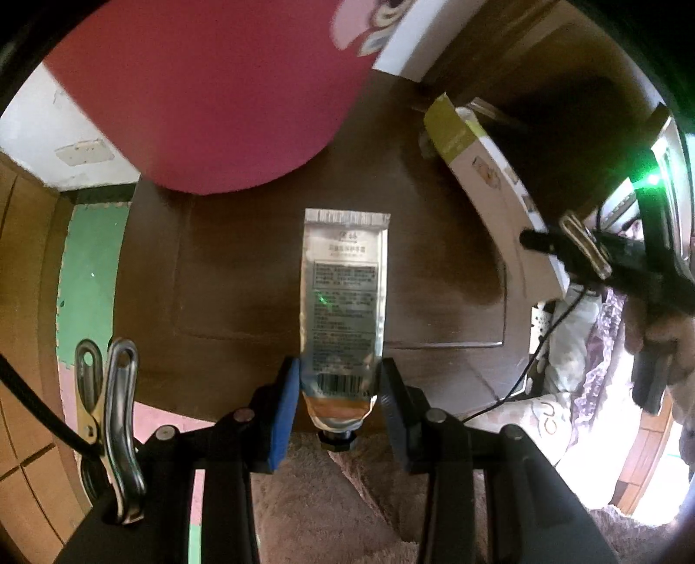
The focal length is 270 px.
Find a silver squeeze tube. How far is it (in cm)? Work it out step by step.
Position in the image: (343, 259)
Edges: (300, 319), (384, 323)
Size in pixels = √((384 - 300)² + (323 - 319)²) = 84 px
Actual size ≈ 3.7 cm
Distance = focal length × actual size / size in pixels = 270 × 3.7 / 84 = 11.9 cm
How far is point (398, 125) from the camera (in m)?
0.230
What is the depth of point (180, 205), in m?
0.172
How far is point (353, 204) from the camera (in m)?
0.208
